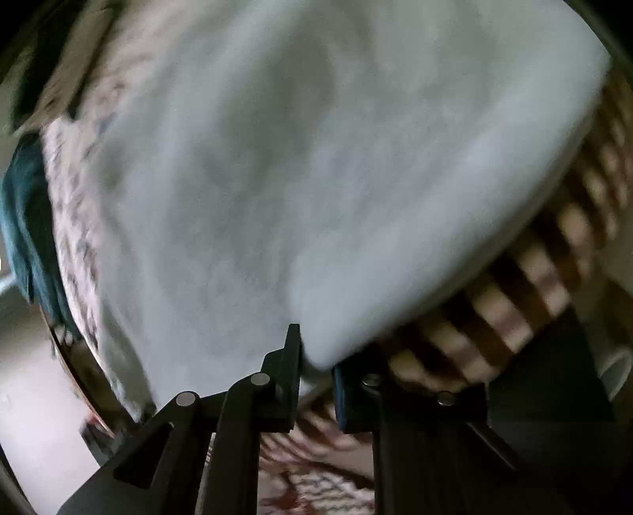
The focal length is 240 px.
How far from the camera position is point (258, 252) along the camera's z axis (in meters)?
0.119

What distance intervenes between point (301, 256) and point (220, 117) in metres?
0.086

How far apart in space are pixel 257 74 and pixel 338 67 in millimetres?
41

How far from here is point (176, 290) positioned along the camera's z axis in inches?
5.89

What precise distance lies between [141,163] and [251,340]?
0.158 metres

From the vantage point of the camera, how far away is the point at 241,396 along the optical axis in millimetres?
68

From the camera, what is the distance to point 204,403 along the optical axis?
0.230ft

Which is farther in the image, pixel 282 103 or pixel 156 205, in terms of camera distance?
pixel 156 205

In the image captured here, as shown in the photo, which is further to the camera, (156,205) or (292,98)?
(156,205)

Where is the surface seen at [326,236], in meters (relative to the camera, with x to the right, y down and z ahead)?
(0.006, -0.013, 0.103)

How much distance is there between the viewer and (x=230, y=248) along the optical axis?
126mm

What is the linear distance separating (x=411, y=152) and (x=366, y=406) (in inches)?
3.52

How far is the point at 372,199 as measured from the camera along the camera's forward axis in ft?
0.293

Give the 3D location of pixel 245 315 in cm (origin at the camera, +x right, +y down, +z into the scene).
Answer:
(-3.7, 2.7, 13.0)

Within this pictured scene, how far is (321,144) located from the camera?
95 millimetres

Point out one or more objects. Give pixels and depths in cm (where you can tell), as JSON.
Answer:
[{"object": "pants", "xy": [297, 159], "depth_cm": 10.2}, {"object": "blanket", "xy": [534, 285]}]

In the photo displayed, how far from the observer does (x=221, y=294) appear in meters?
0.133
